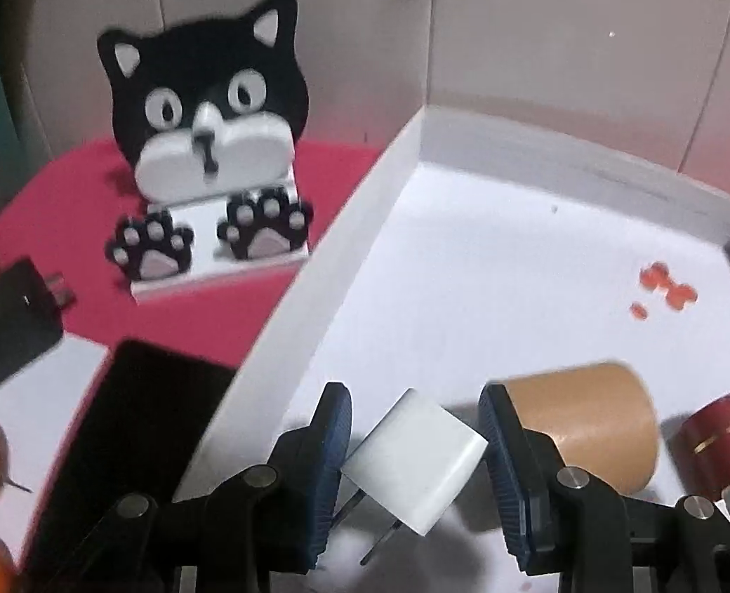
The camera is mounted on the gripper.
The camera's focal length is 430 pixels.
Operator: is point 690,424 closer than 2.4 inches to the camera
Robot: No
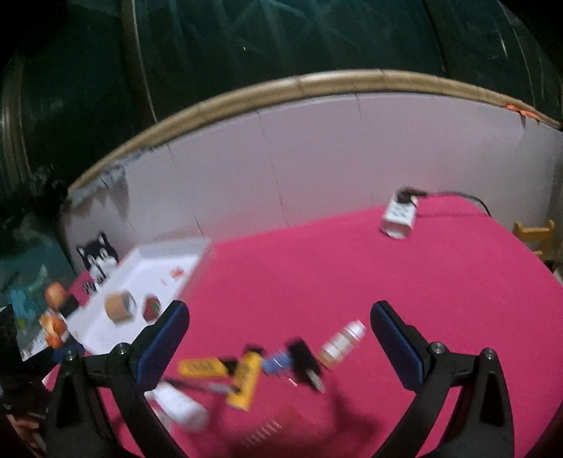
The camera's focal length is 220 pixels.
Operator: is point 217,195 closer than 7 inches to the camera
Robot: No
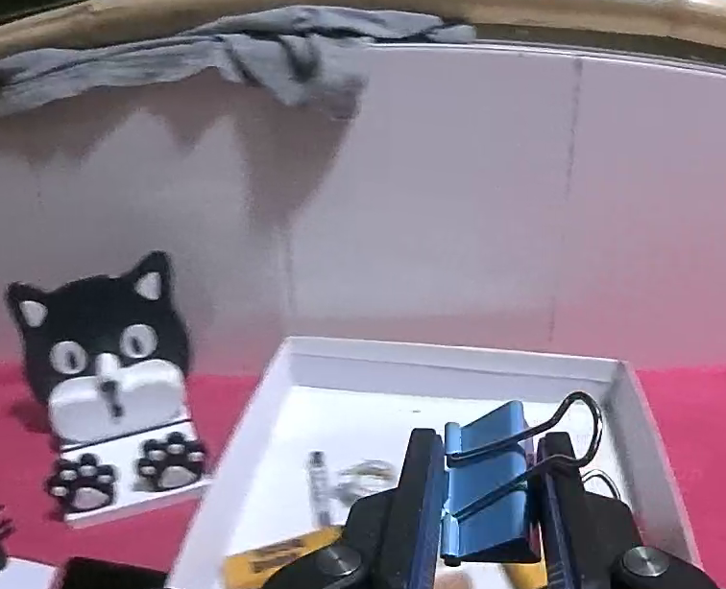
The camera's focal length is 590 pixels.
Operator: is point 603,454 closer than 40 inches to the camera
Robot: Yes
